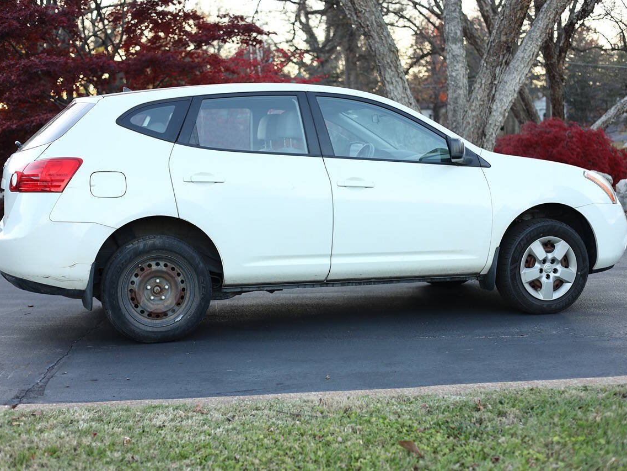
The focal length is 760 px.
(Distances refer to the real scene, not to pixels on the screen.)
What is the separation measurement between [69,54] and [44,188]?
33.0 feet

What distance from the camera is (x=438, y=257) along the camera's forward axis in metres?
6.03

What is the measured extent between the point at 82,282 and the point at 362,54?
2802cm

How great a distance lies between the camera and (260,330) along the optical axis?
20.3 feet

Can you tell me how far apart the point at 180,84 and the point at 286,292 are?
7694 millimetres

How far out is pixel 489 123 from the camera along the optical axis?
1375 centimetres

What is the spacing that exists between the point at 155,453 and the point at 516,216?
12.6 ft

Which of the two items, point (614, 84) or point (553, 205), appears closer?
point (553, 205)

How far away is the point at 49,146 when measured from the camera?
17.9 feet

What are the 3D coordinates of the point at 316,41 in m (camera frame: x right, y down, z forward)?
(0.13, -7.75, 30.52)

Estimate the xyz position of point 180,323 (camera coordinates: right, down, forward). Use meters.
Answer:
(-0.98, 0.65, 5.64)

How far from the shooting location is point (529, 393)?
406 centimetres

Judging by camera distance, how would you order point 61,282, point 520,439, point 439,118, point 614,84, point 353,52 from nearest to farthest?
point 520,439 < point 61,282 < point 353,52 < point 614,84 < point 439,118

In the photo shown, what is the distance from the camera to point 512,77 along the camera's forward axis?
533 inches

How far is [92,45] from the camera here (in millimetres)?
18932

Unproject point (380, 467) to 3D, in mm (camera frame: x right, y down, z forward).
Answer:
(279, 969, 3197)

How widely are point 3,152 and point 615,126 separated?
4145 centimetres

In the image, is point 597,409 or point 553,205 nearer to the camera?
point 597,409

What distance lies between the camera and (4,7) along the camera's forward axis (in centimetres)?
1363

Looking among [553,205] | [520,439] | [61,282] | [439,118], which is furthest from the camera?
[439,118]

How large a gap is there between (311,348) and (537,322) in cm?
194

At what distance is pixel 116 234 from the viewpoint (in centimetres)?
560
